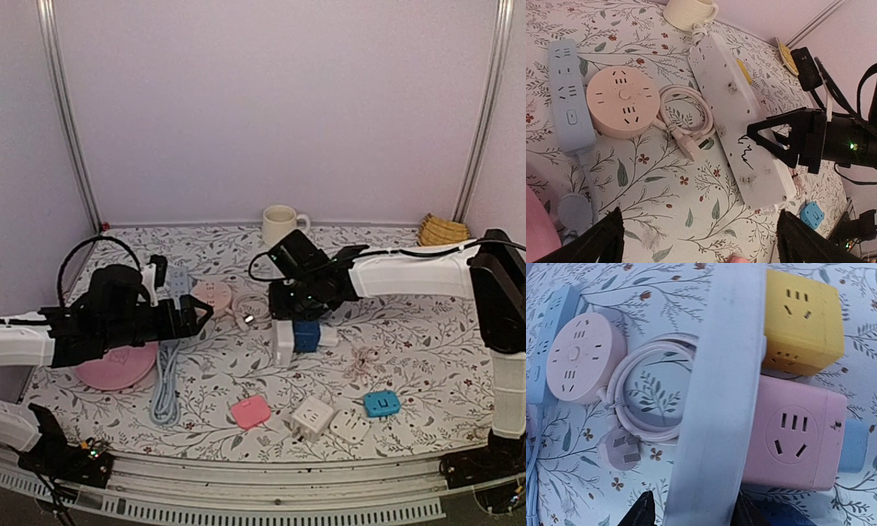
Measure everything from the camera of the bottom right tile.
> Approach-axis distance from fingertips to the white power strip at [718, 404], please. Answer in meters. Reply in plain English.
Along the tool axis, the white power strip at [718, 404] sits beyond the tool tip by 0.01 meters.
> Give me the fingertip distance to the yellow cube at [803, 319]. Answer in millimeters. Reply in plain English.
Straight-line range from the fingertips to the yellow cube at [803, 319]: 125 millimeters.
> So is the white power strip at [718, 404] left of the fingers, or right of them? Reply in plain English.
From the hand's current position, the white power strip at [718, 404] is to the right.
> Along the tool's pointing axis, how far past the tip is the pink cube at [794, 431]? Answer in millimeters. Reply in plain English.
The axial distance from the jaws to the pink cube at [794, 431] is 19 millimeters.
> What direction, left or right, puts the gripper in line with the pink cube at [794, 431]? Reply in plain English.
In the photo, the pink cube at [794, 431] is found to the right of the gripper.
